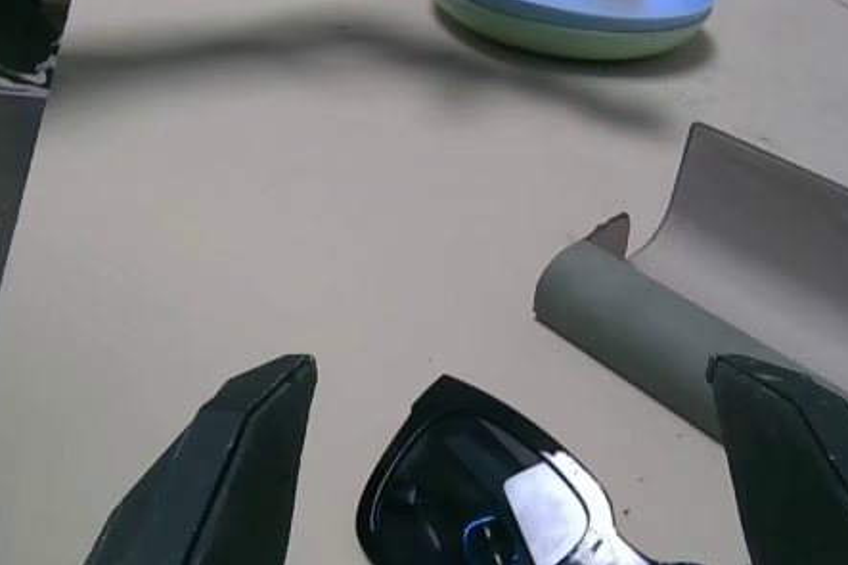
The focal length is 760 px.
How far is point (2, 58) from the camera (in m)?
1.792
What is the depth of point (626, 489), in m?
0.210
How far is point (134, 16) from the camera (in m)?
0.423
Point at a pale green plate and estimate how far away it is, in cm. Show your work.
Location: (571, 37)
Edge pixels: (440, 9), (678, 45)
Size in the image = √((678 - 440)² + (45 - 9)²) = 241 px
Actual size ≈ 14.9 cm
Distance from the camera = focal length × actual size / size in the image = 760 × 14.9 / 241 = 47.0 cm
